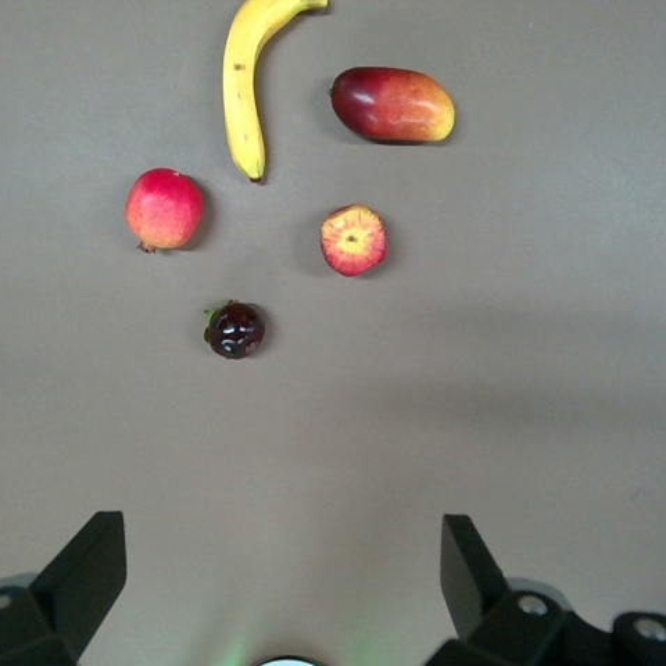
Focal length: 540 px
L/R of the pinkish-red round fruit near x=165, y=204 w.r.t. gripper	Left
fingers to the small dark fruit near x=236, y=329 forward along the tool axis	40 centimeters
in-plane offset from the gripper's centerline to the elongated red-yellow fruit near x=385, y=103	7 centimeters right, 25 centimeters up
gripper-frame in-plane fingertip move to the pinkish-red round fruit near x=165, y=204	14 centimeters left, 16 centimeters up
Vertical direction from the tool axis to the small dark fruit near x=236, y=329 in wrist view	Up
